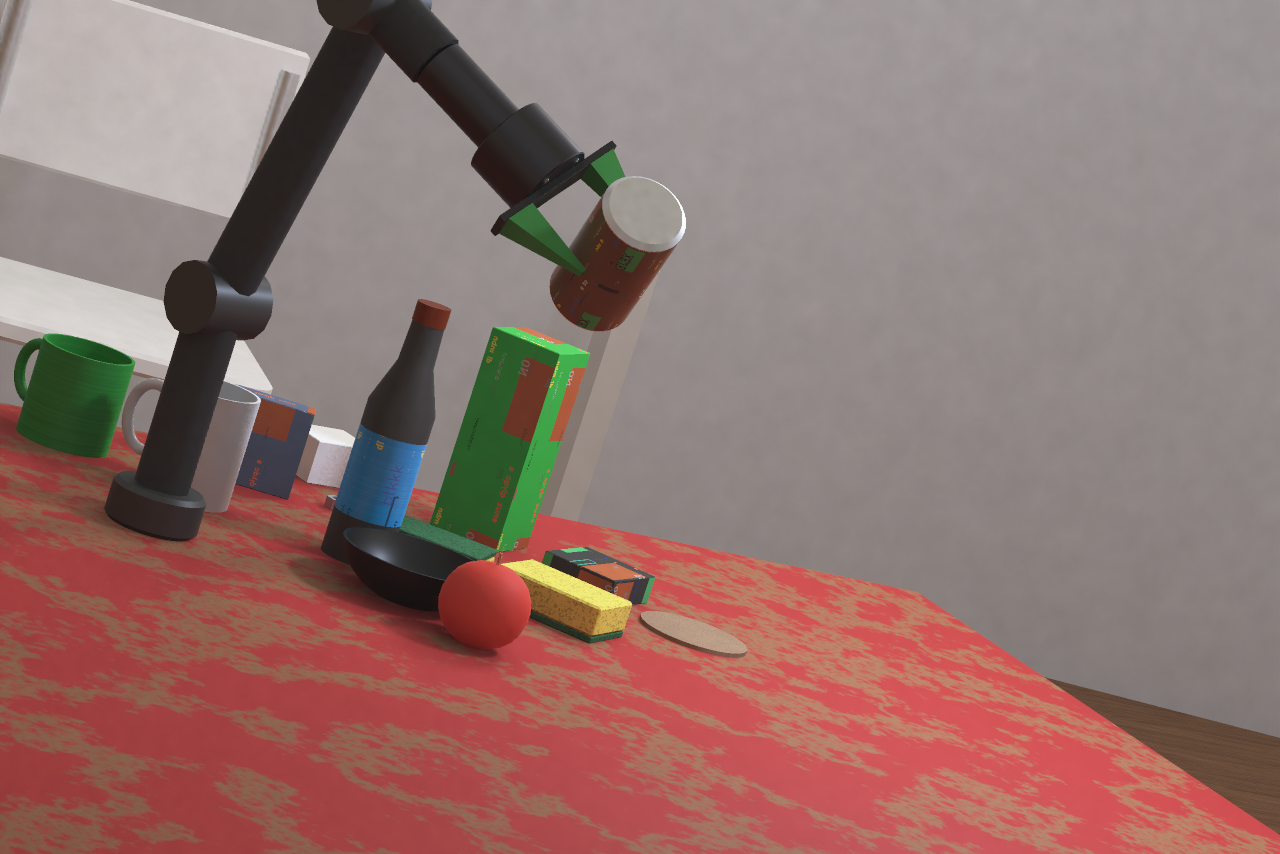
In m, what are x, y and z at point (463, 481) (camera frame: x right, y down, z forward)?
(-0.162, 0.050, 3.320)

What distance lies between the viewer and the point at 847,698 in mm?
3197

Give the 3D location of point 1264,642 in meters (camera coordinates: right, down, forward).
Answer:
(1.192, 0.411, 6.916)

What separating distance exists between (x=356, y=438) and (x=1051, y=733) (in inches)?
28.18

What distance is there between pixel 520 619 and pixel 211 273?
1.228ft

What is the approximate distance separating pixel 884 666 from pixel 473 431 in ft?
1.450

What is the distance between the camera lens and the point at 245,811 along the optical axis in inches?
92.21

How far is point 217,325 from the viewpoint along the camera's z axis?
293.1cm

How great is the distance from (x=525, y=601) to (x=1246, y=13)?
394.5 centimetres

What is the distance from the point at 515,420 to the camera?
3297 mm

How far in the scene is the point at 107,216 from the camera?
617.2 cm

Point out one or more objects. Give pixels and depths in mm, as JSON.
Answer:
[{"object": "box", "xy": [275, 445], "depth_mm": 3237}, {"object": "sponge", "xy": [572, 603], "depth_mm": 3090}]

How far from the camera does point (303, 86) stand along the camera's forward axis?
113.72 inches

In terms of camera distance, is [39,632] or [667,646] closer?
[39,632]

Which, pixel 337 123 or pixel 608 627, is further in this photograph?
pixel 608 627

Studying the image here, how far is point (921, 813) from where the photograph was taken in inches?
113.81

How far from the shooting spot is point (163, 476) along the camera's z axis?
296.3 centimetres

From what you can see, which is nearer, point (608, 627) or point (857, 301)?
point (608, 627)
